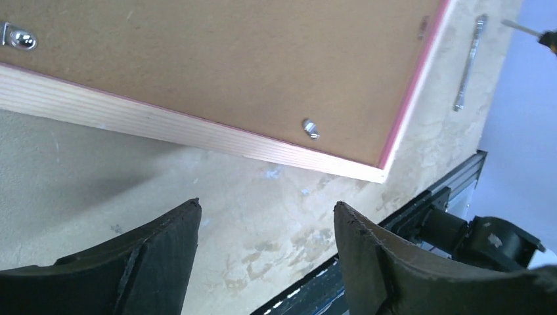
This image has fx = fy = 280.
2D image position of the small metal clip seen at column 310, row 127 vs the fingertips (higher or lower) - Higher.
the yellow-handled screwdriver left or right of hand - Right.
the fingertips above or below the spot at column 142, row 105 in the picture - Below.
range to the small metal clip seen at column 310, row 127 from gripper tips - 0.089 m.
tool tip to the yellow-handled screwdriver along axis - 0.201 m.
